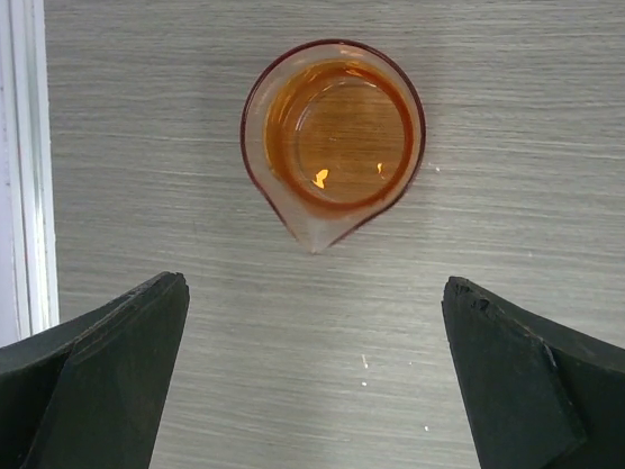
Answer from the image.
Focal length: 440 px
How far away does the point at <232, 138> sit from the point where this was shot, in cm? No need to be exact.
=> 31cm
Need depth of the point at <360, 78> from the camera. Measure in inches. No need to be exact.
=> 11in
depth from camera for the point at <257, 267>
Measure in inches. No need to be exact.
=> 13in
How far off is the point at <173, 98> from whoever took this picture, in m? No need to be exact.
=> 0.31m
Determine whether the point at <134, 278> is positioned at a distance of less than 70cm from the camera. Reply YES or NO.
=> YES
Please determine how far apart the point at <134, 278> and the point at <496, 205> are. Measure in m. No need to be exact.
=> 0.27m
